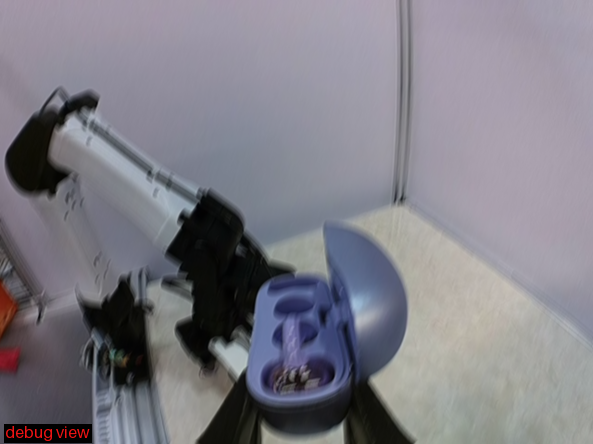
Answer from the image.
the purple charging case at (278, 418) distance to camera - 7 cm
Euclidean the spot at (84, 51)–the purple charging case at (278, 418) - 64 cm
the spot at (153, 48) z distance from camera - 48 cm
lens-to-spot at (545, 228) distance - 49 cm
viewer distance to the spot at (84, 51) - 43 cm
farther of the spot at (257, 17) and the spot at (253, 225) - The spot at (253, 225)
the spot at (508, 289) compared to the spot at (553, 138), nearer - The spot at (553, 138)
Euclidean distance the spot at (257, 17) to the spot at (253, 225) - 47 cm
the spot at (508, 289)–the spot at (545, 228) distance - 15 cm
